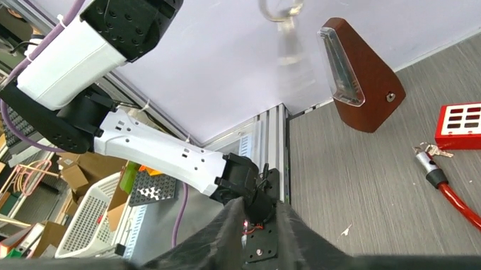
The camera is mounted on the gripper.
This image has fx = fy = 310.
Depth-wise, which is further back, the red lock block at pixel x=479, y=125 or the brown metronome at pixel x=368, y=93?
the brown metronome

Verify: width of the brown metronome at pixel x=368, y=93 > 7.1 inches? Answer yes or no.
no

